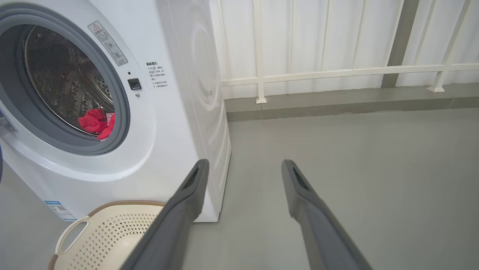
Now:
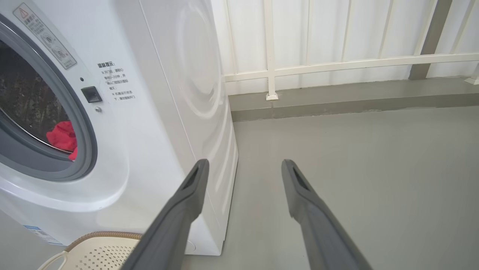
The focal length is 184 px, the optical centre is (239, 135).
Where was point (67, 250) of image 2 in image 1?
[90, 215]
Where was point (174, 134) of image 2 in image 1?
[189, 114]
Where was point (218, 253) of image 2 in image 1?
[216, 220]
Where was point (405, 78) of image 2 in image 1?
[377, 86]
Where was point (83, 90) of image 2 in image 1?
[128, 80]
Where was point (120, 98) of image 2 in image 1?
[158, 86]
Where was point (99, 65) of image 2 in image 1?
[147, 63]
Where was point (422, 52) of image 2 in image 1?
[389, 64]
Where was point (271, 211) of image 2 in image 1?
[259, 190]
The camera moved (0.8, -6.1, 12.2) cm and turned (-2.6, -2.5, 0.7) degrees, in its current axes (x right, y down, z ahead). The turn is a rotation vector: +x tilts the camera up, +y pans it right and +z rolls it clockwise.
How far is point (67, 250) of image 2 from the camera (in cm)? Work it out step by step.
Same point in image 1: (90, 215)
Lens distortion: too large to triangulate
Depth: about 41.6 cm
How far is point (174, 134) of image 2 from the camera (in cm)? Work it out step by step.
Same point in image 1: (189, 114)
Lens distortion: small
With the camera's turn undone = (189, 114) rotated by (2.6, 2.5, -0.7) degrees = (197, 106)
Shift in y = 106 - 134 = -28 px
Pixels from centre = 106 - 135 = -29 px
Depth = (focal length * move down - pixels from centre * move ahead) / shift = (184 * (-6.1) - (-29) * 12.2) / (-28) = (-1122.4 - (-353.8)) / (-28) = -768.6 / (-28) = 27.4 cm
